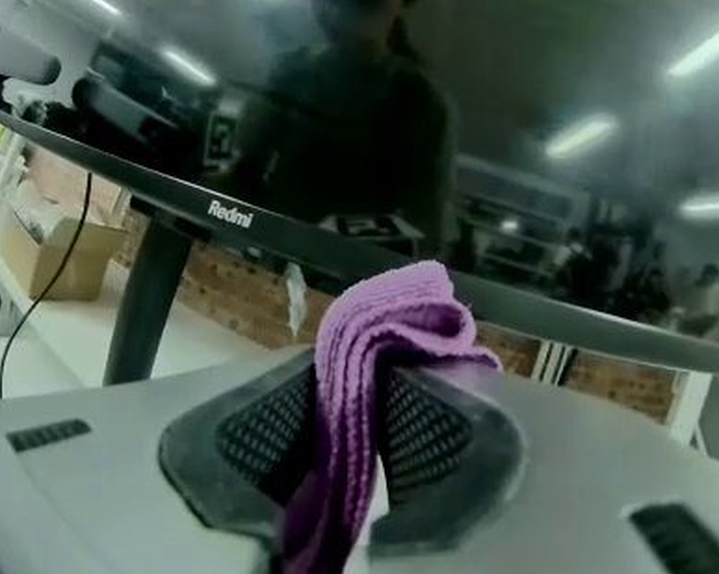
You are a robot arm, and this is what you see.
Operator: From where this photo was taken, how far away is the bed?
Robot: I can't find the bed in this picture.
Operator: Which object has the greater depth, point <389, 378> or point <192, 396>?
Robot: point <389, 378>
Operator: Any cloth in view? (Y/N)
Robot: Y
